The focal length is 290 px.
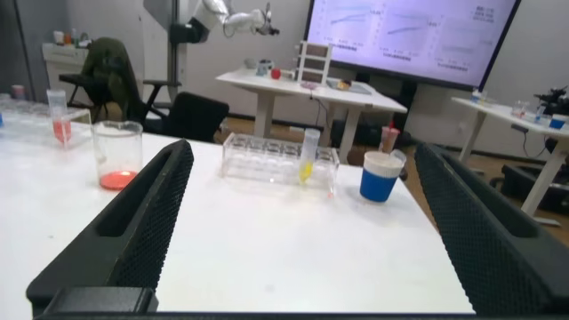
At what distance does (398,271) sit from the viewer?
422mm

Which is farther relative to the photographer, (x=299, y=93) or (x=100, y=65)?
(x=100, y=65)

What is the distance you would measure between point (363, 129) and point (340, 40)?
3.258ft

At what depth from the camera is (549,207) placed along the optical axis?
238.0 cm

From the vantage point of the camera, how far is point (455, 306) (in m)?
0.376

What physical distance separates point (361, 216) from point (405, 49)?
287.3 cm

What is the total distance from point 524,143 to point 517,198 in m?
1.479

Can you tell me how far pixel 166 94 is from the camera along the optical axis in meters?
2.252

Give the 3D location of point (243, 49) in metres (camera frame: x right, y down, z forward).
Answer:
(-0.443, -1.292, 3.267)

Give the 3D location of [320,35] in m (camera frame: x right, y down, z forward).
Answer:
(0.385, -1.287, 2.889)

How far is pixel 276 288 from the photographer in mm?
365

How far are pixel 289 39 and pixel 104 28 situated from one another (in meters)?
2.125

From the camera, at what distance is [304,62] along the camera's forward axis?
6.769 ft

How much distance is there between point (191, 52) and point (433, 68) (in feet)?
8.645

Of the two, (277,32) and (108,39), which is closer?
(277,32)

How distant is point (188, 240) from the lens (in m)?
0.420

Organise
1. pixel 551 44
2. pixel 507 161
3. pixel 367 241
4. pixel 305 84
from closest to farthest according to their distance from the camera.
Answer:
1. pixel 367 241
2. pixel 305 84
3. pixel 551 44
4. pixel 507 161

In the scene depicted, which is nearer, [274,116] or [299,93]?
[299,93]

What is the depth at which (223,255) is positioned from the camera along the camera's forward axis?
0.404m

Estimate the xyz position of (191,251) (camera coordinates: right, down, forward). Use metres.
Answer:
(-0.127, 0.123, 0.403)

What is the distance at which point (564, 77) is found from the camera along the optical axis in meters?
3.057

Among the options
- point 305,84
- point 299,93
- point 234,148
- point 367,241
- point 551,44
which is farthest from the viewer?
point 551,44

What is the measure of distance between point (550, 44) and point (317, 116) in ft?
8.197
